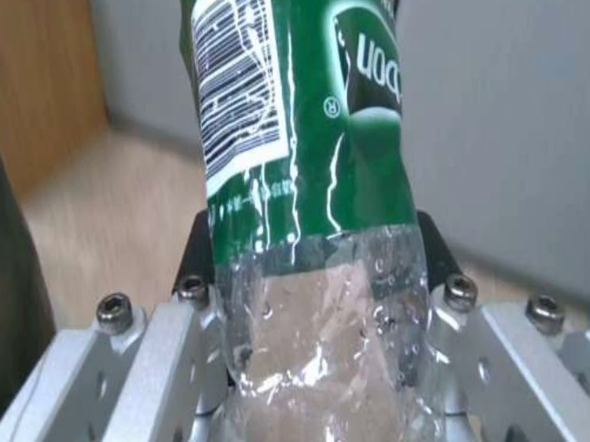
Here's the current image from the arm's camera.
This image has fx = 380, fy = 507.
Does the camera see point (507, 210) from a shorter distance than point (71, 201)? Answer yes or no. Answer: Yes
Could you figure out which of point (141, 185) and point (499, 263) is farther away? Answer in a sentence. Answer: Depth comparison of point (141, 185) and point (499, 263): the farther is point (141, 185).
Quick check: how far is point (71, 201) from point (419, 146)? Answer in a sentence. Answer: The real-world distance between point (71, 201) and point (419, 146) is approximately 0.685 meters.
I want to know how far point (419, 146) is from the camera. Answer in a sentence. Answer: Point (419, 146) has a depth from the camera of 0.635 meters.
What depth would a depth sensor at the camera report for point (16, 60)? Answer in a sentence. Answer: Relative to the camera, point (16, 60) sits at a depth of 0.583 meters.
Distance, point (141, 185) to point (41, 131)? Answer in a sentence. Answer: In the real scene, point (141, 185) and point (41, 131) are separated by 0.240 meters, point to point.
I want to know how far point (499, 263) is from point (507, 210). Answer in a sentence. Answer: The direct distance between point (499, 263) and point (507, 210) works out to 0.091 meters.
